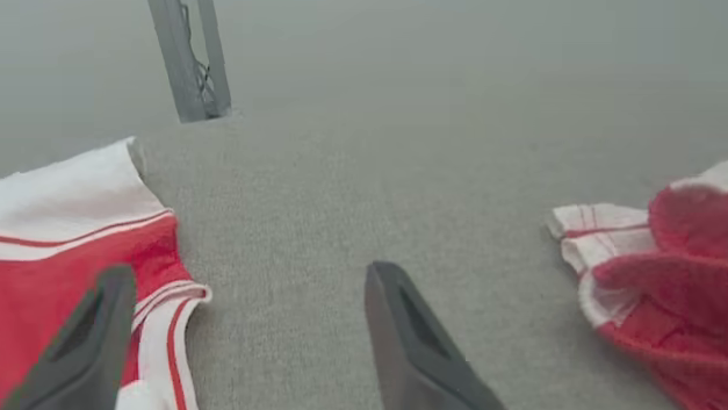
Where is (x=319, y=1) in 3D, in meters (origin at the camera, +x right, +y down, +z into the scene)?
(-0.053, -0.234, 0.672)

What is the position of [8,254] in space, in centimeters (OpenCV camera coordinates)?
(-17.4, 2.4, 25.2)

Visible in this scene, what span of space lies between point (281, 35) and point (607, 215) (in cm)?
50.0

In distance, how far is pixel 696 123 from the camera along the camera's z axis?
1.231 feet

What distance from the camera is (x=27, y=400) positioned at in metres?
0.067

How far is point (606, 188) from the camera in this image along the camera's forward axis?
31.5cm

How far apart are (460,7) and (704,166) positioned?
1.418ft

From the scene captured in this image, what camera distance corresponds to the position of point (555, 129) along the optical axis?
370 millimetres

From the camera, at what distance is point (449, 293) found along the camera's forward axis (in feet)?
0.821

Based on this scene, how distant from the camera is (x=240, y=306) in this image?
0.241 metres

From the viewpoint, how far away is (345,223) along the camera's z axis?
0.289 meters

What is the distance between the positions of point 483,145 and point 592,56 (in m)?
0.483

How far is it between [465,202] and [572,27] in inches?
20.52

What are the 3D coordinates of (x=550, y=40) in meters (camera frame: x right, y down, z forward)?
(0.216, -0.196, 0.748)

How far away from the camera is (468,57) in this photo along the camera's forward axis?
0.741m

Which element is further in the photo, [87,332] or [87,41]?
[87,41]

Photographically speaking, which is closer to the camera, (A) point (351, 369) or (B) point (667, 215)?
(A) point (351, 369)

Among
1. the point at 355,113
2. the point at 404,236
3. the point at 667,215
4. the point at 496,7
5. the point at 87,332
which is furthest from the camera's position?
the point at 496,7

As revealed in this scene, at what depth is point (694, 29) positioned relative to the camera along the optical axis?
771mm

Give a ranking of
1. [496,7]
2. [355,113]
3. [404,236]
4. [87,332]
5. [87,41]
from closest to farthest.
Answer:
[87,332], [404,236], [355,113], [87,41], [496,7]

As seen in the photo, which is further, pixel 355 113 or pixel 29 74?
pixel 29 74

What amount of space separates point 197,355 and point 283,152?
0.551 feet

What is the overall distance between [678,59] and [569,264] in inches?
24.91
